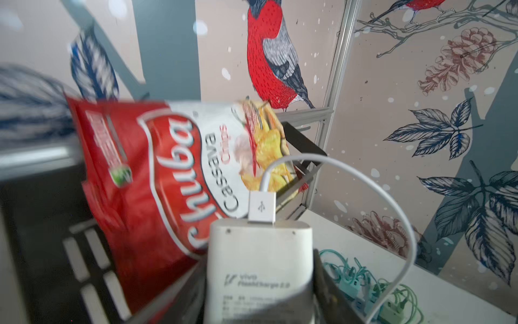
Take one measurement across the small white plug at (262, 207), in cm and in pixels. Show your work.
Physical size ≈ 1.2 cm
Edges: (249, 206), (275, 208)
Size in the image = √((275 − 249)² + (208 − 206)²) = 26 px
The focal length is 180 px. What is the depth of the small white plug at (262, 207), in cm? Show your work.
Depth = focal length × physical size / size in the image = 180 × 1.2 / 26 = 8.3 cm
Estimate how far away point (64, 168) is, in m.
0.154
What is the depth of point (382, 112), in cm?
63.3
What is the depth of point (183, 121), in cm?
18.0
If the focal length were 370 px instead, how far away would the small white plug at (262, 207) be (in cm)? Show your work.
Depth = focal length × physical size / size in the image = 370 × 1.2 / 26 = 17.1 cm
